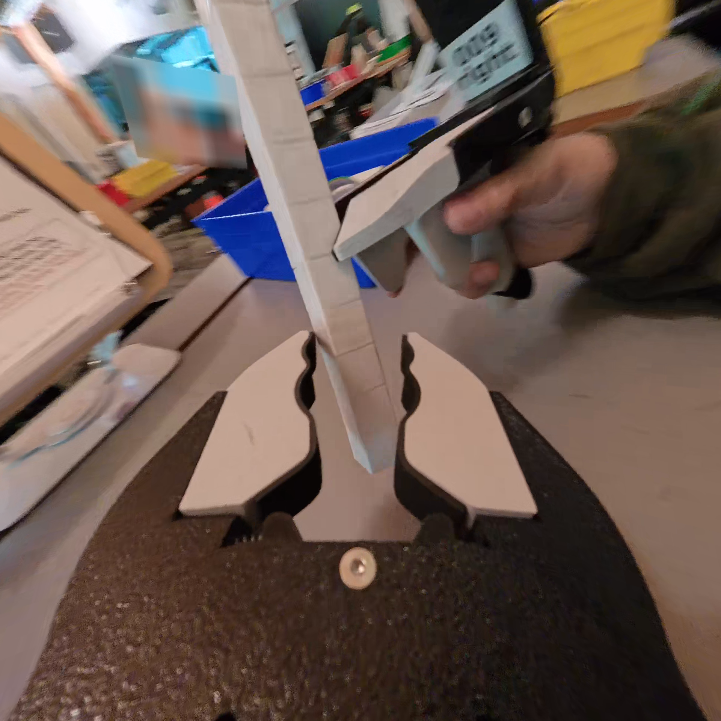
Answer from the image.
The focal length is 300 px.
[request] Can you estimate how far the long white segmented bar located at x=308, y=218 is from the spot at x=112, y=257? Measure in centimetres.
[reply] That's roughly 30.1 cm.
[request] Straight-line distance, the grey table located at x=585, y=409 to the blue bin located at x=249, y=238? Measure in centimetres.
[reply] I get 39.6 cm.
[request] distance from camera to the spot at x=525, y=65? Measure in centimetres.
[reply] Its depth is about 15.8 cm.
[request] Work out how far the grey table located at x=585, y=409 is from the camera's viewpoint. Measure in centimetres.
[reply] 17.8 cm from the camera.
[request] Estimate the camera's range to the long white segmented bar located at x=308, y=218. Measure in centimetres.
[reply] 11.3 cm.
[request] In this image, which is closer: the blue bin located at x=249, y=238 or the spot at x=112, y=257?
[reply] The spot at x=112, y=257 is nearer the lens.
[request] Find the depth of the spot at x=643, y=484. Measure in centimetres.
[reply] Maybe 14.6 cm.
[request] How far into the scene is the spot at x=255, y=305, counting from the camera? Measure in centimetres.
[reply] It's about 41.9 cm away.
